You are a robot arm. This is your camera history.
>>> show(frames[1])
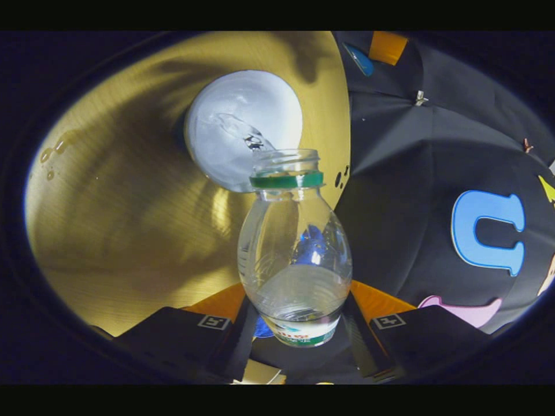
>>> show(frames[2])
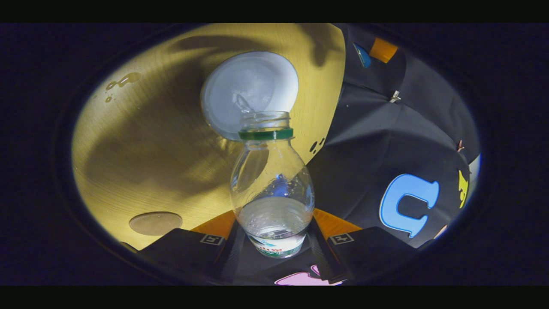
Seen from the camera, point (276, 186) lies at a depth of 8.8 centimeters.
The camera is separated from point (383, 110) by 41.0 centimeters.
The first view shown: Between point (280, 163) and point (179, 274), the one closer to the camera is point (280, 163).
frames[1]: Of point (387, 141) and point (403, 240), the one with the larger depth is point (387, 141).
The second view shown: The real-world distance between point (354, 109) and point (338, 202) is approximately 44.7 centimeters.
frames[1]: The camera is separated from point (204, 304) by 9.1 centimeters.
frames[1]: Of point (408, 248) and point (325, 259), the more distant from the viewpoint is point (408, 248).
